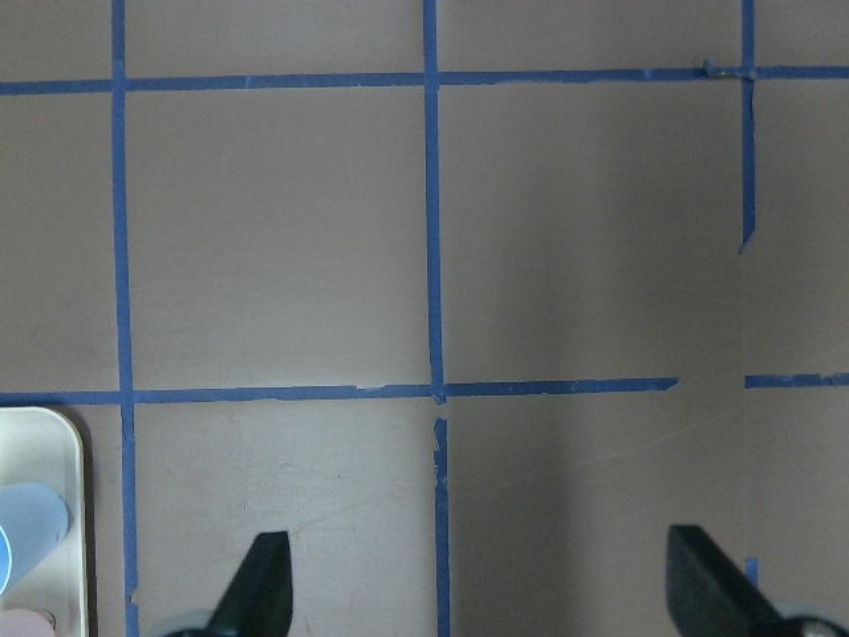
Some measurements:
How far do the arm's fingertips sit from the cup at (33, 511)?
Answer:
approx. 40.4 centimetres
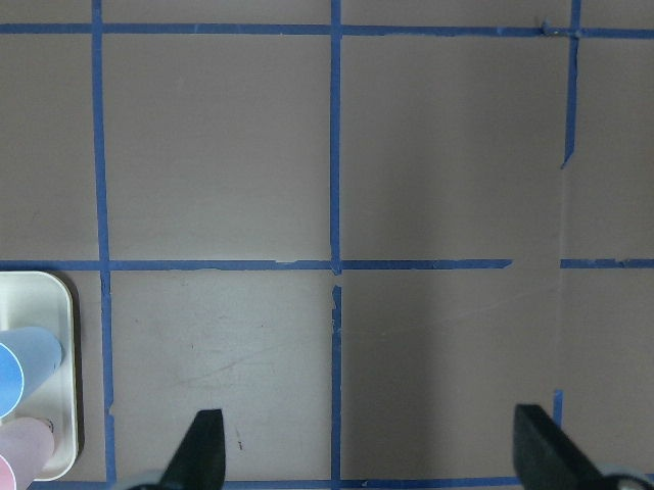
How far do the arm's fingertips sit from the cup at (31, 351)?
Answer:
approx. 40.3 centimetres
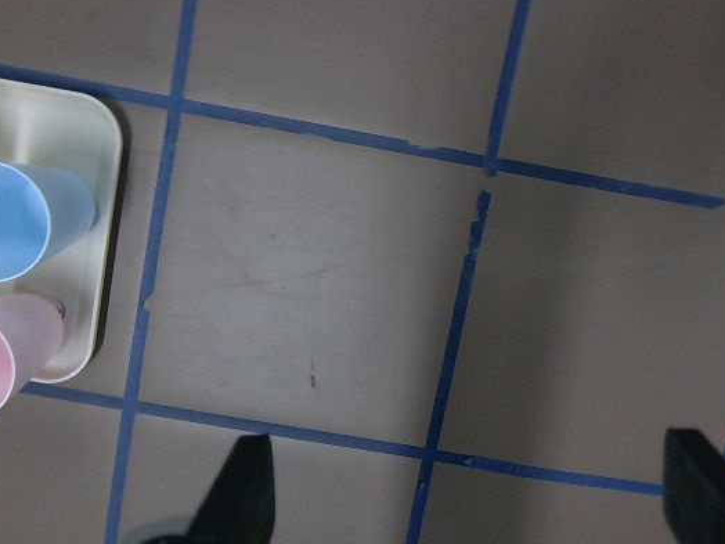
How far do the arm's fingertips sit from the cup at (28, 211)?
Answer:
approx. 43.5 centimetres
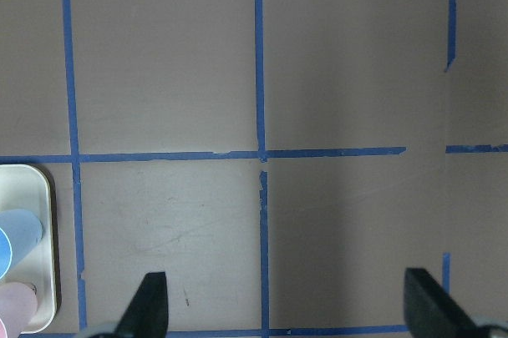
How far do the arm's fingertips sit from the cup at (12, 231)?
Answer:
approx. 39.5 centimetres
